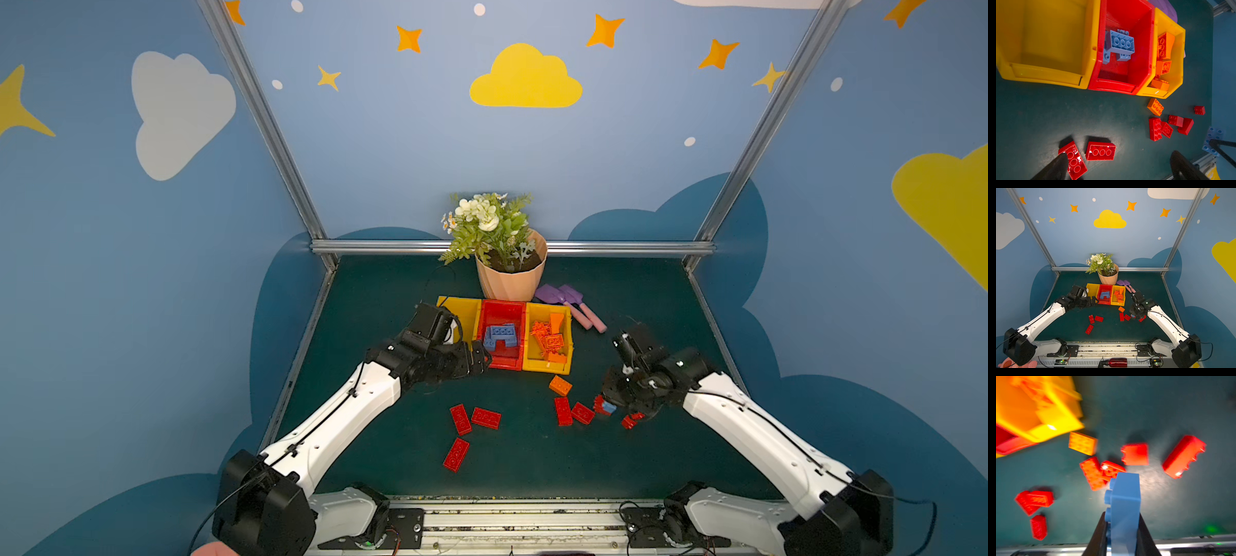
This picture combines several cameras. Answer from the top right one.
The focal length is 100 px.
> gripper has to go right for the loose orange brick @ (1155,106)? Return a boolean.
True
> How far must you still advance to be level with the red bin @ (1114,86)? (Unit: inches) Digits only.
5.6
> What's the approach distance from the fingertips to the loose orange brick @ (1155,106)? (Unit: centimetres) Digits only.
19.7
